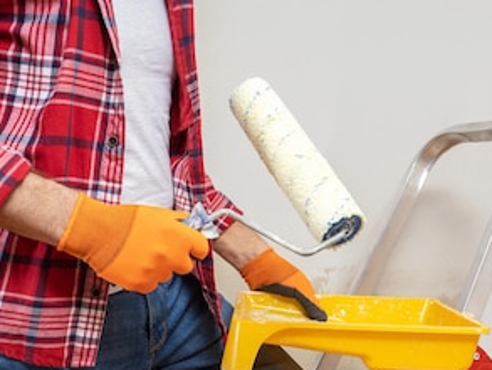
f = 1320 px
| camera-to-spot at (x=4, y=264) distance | 1.63 meters |
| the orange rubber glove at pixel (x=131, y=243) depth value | 1.57 meters |
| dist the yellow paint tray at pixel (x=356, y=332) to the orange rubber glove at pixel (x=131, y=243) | 0.31 meters |
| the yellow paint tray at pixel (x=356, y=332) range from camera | 1.68 meters |
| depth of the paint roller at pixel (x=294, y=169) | 1.79 meters |
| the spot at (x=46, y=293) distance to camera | 1.65 meters |
